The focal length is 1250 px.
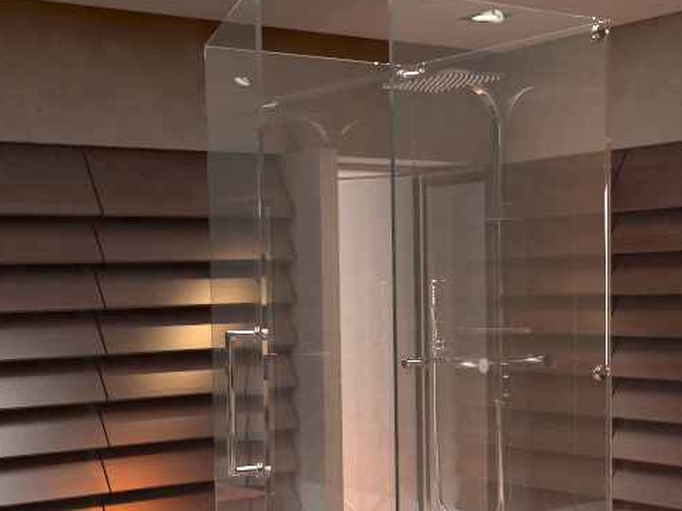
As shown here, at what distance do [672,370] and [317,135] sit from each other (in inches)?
86.0

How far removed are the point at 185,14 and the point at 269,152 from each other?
105cm

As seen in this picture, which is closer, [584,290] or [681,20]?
[584,290]

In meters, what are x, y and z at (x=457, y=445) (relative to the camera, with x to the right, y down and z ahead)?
(0.33, 0.54, 3.60)

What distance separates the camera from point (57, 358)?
488cm

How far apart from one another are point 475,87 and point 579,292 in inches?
28.9

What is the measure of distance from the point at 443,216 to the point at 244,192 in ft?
1.84

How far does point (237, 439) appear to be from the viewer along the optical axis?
3691mm

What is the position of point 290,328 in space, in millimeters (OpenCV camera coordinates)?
(-174, 254, 4344)

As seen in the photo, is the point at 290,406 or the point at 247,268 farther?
the point at 290,406

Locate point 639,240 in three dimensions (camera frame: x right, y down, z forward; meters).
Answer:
(1.33, -0.06, 5.85)

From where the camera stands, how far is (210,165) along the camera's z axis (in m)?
4.09

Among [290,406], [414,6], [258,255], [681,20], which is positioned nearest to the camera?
[258,255]

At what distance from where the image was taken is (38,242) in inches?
192

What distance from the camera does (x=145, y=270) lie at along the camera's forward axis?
5.23 meters

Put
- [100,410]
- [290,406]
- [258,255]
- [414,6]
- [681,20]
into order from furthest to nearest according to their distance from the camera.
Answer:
[681,20] → [100,410] → [290,406] → [414,6] → [258,255]

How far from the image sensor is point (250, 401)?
3.48 metres

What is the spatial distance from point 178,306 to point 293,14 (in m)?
1.28

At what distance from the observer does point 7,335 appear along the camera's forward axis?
15.7 feet

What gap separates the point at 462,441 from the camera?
361 cm

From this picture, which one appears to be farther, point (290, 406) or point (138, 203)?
point (138, 203)

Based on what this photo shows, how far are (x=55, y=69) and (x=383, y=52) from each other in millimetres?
1758

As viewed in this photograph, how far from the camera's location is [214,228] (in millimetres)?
4030
